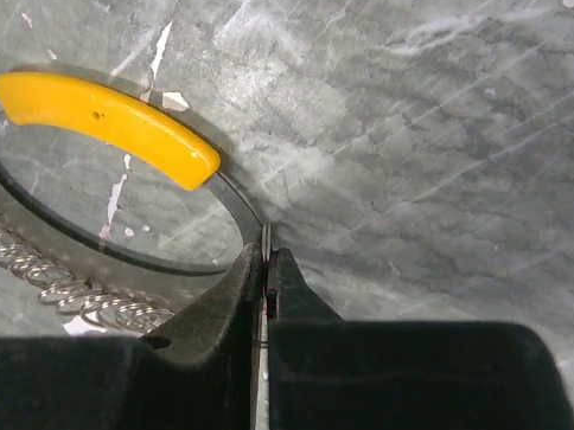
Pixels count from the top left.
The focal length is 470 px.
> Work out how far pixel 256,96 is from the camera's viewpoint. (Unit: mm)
~131 millimetres
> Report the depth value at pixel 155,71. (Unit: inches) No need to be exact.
~5 inches
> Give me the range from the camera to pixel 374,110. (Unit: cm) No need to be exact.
~12 centimetres
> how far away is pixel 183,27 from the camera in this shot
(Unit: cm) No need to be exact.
~13 centimetres
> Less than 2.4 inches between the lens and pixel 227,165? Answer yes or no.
no
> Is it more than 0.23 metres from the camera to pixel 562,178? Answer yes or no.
no
